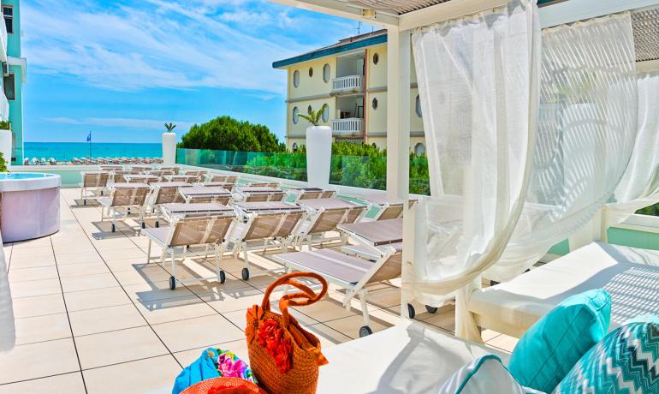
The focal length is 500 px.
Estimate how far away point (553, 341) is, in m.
1.404
